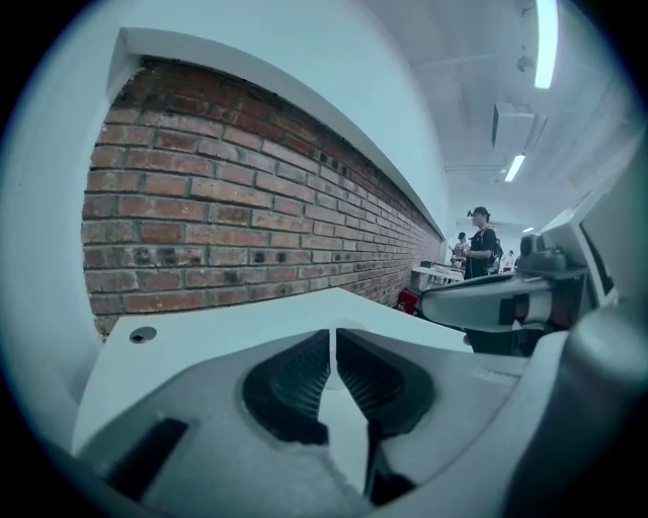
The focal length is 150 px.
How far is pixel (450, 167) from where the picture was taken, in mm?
Around 2346 millimeters
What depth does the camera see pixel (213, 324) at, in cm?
Around 31.7 centimeters
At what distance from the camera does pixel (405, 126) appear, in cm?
Around 80.1 centimeters
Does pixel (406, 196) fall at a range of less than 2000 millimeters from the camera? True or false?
True
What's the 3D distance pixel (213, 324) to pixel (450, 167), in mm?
Around 4018 millimeters
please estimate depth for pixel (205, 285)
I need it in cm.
Around 35.9 centimeters
